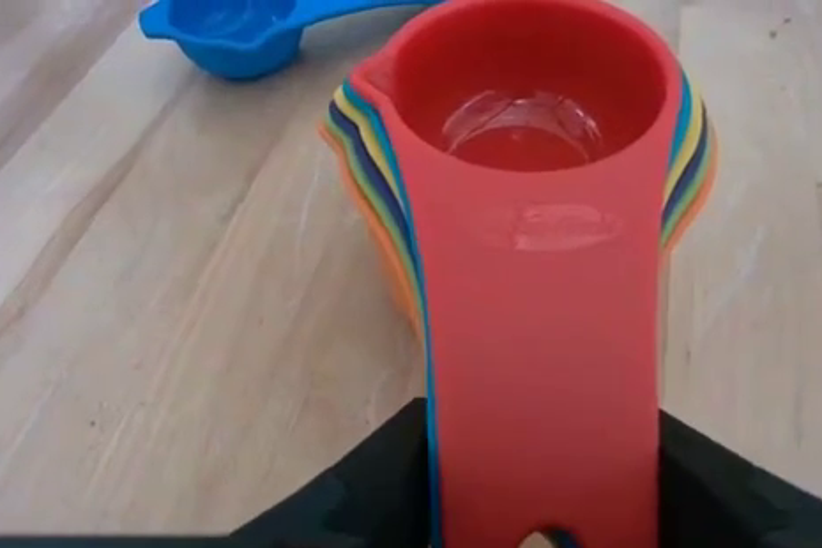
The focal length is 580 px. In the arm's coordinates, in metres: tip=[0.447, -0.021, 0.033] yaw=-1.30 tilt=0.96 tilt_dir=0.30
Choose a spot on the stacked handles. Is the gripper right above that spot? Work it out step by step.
Stacked handles: pixel (545, 513)
Going straight down, the gripper lands at: (513, 420)
Gap right in the image ≈ 0.003 m
Gap up in the image ≈ -0.025 m
Image right, in the arm's axes = (cos(yaw), sin(yaw)) = (cos(-1.30), sin(-1.30)) = (0.267, -0.964)
Image up, in the arm's axes = (-sin(yaw), cos(yaw)) = (0.964, 0.267)
Move = gap right × image right + gap up × image up = 0.003 × (0.267, -0.964) + (-0.025) × (0.964, 0.267) = (-0.023, -0.010) m
Target = tip + move = (0.447, -0.021) + (-0.023, -0.010) = (0.424, -0.031) m
Length of the move = √((-0.023)² + (-0.010)²) = 0.025 m
Lined up (within 0.02 m)? 0.025 ≥ 0.02, so no
